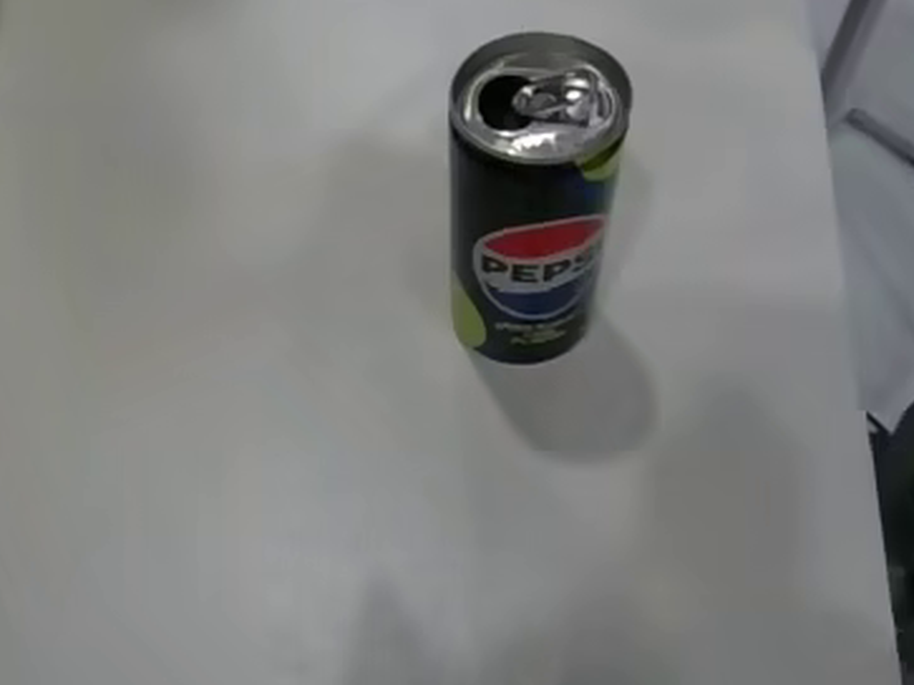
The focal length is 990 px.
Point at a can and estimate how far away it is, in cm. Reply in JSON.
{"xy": [535, 144], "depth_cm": 27.5}
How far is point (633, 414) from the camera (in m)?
0.347
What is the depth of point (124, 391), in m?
0.367
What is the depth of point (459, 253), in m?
0.325
